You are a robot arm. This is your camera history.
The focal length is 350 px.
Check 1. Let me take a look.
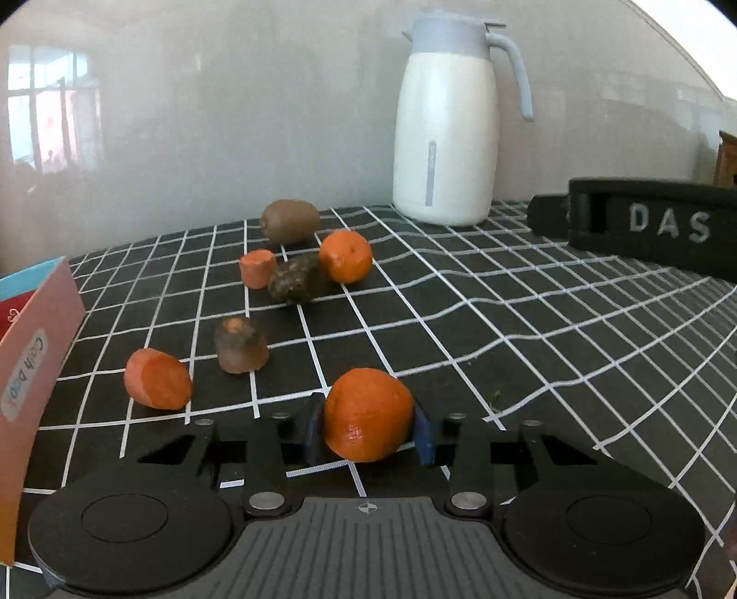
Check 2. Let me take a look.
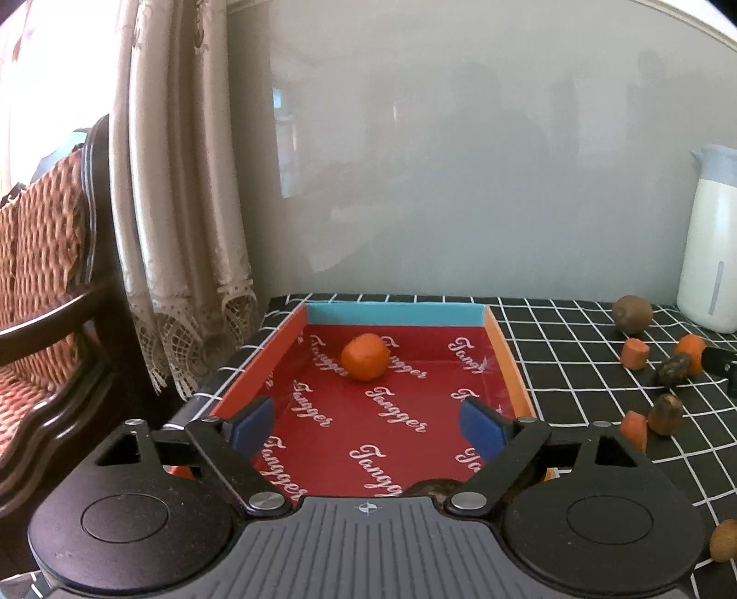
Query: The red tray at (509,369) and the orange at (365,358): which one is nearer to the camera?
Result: The red tray
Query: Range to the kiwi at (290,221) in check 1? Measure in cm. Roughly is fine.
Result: 32cm
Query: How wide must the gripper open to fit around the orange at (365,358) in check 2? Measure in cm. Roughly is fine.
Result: 4cm
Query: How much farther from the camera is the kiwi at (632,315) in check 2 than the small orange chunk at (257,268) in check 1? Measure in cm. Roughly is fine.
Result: 5cm
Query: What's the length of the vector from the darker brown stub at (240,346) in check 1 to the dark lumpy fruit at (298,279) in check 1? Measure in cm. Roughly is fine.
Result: 7cm
